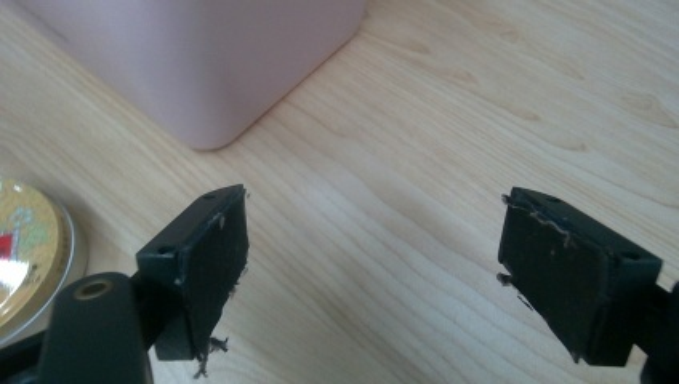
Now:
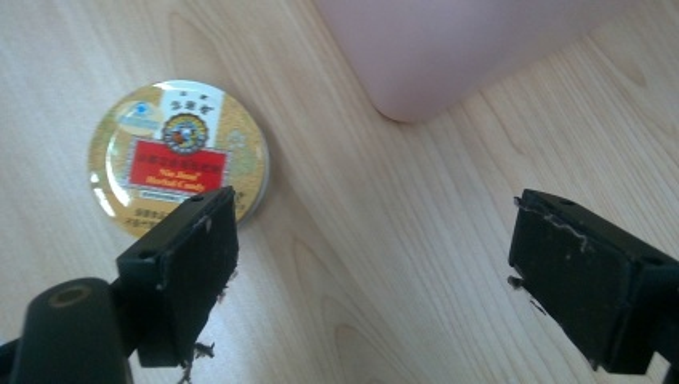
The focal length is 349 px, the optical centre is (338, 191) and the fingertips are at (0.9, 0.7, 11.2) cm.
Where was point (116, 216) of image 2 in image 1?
out of view
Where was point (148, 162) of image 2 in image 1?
out of view
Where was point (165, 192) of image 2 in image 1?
out of view
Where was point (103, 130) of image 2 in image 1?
out of view
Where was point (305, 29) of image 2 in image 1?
[103, 107]
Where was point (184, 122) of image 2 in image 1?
out of view
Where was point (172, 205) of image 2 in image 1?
out of view
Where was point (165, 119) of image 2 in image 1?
out of view
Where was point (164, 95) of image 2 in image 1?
out of view
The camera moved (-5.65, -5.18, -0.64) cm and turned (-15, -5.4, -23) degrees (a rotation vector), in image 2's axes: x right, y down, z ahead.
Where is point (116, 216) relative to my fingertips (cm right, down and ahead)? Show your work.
Same point in image 1: out of view, so can't triangulate
Estimated depth ≈ 13.6 cm
Right of the camera ≈ -8.8 cm
Down from the camera ≈ 1.0 cm
Offset = (right, down, depth) − fingertips = (-8.8, 1.0, 13.6) − (0.9, 0.7, 11.2) = (-9.7, 0.3, 2.4) cm
Between the fingers? no
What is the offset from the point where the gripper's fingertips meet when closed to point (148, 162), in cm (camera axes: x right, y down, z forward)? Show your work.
Same point in image 1: out of view, so can't triangulate
Estimated depth ≈ 14.0 cm
Right of the camera = (x − centre x) × depth / focal length = (148 − 338) × 14.0 / 349 = -7.6 cm
Down from the camera = (y − centre y) × depth / focal length = (162 − 191) × 14.0 / 349 = -1.2 cm
Offset = (right, down, depth) − fingertips = (-7.6, -1.2, 14.0) − (0.9, 0.7, 11.2) = (-8.5, -1.9, 2.8) cm
Between the fingers? no
